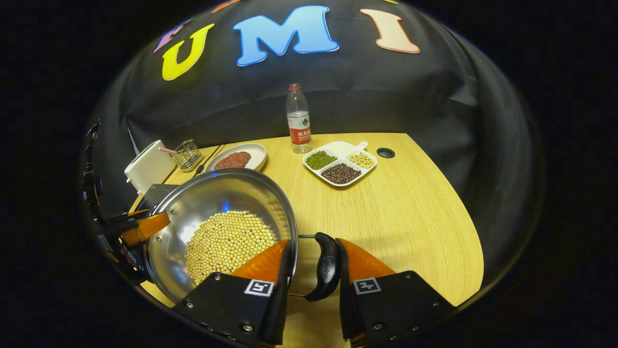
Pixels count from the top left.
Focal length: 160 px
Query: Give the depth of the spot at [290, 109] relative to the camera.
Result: 37.2 cm.
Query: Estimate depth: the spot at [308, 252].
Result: 21.8 cm.
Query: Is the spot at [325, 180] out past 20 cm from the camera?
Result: Yes.
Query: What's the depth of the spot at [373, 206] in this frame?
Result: 27.3 cm.
